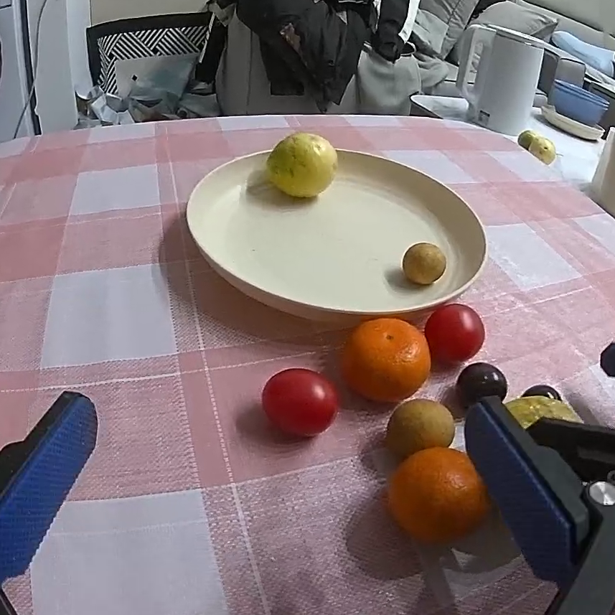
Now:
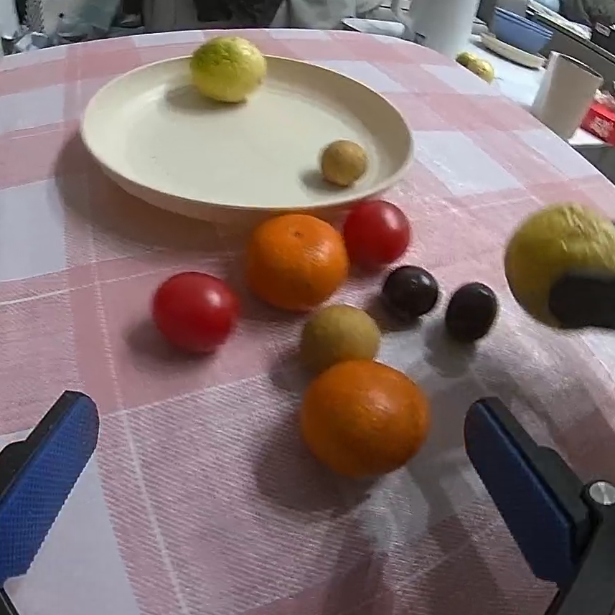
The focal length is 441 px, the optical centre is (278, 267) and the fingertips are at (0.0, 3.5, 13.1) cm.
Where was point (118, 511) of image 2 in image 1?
[227, 567]
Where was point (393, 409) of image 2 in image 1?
[465, 487]
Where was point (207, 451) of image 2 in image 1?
[306, 519]
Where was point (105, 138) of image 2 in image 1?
[207, 231]
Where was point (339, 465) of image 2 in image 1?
[419, 532]
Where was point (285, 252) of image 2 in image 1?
[379, 353]
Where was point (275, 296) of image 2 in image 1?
[368, 390]
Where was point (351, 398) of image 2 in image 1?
[431, 478]
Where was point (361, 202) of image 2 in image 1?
[442, 305]
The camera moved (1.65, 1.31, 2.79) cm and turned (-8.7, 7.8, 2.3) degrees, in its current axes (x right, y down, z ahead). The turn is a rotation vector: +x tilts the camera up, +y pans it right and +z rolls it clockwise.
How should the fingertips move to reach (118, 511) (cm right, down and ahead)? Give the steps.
In image 1: (227, 567)
Lens distortion: too large to triangulate
Depth by eye ≈ 11.8 cm
Right of the camera ≈ -5.1 cm
Down from the camera ≈ 7.8 cm
From the fingertips = (right, down, depth) - fingertips = (-5.1, 7.8, 11.8) - (0.0, 3.5, 13.1) = (-5.1, 4.3, -1.3) cm
Is that point where the fingertips would close? no
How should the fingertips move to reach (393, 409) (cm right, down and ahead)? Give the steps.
In image 1: (465, 487)
Lens distortion: too large to triangulate
Depth by eye ≈ 12.0 cm
Right of the camera ≈ 3.3 cm
Down from the camera ≈ 4.1 cm
From the fingertips = (right, down, depth) - fingertips = (3.3, 4.1, 12.0) - (0.0, 3.5, 13.1) = (3.3, 0.6, -1.1) cm
Is that point where the fingertips would close? maybe
